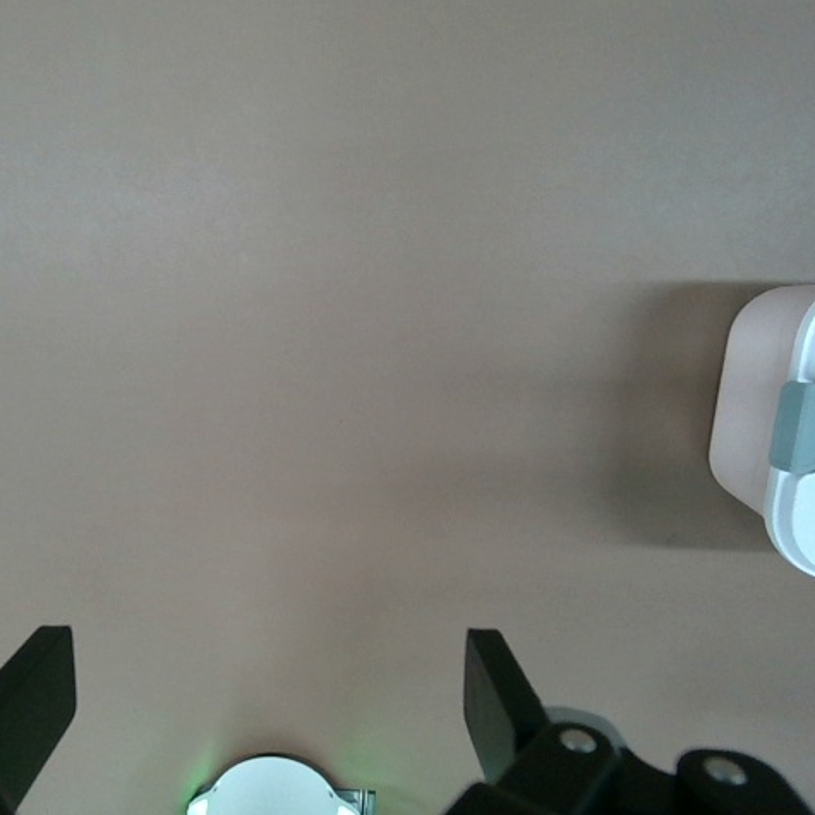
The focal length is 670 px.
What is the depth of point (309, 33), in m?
0.57
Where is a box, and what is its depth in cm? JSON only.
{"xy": [803, 424], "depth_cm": 46.4}
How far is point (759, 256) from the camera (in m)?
0.59
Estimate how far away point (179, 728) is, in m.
0.71
